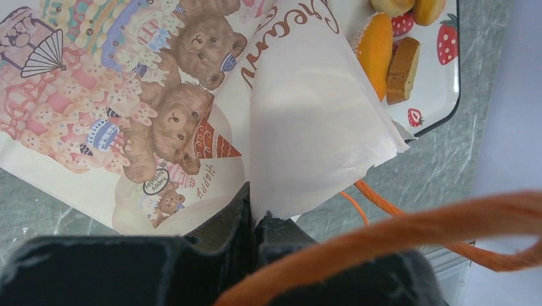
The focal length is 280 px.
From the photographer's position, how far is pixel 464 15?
491 millimetres

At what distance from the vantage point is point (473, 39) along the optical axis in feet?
1.696

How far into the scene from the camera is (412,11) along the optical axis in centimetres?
40.2

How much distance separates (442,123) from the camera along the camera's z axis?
0.509 m

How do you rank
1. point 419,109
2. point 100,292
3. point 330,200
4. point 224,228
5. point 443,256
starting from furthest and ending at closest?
point 443,256, point 419,109, point 330,200, point 224,228, point 100,292

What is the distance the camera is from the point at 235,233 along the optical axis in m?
0.082

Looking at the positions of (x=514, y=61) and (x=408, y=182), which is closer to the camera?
(x=408, y=182)

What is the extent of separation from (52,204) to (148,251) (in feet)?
1.092

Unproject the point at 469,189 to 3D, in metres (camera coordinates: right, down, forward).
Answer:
(0.455, 0.085, 0.637)

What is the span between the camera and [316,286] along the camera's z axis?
31mm

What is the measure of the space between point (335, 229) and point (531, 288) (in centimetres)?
50.1

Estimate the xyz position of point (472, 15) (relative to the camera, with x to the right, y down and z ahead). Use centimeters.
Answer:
(36.2, -24.8, 49.9)

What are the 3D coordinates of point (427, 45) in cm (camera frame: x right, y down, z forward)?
(26.0, -17.9, 46.3)

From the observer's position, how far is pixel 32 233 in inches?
11.17

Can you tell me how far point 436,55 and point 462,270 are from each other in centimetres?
56.7

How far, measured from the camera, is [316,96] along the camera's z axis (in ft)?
0.459

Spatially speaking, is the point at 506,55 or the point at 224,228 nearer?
the point at 224,228

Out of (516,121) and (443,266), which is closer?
(516,121)

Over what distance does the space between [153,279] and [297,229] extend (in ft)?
0.196

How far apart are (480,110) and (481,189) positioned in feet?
0.696

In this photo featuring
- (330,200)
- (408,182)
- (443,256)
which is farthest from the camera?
(443,256)

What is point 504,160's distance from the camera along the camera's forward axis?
2.043ft

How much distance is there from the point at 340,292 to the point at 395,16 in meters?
0.439
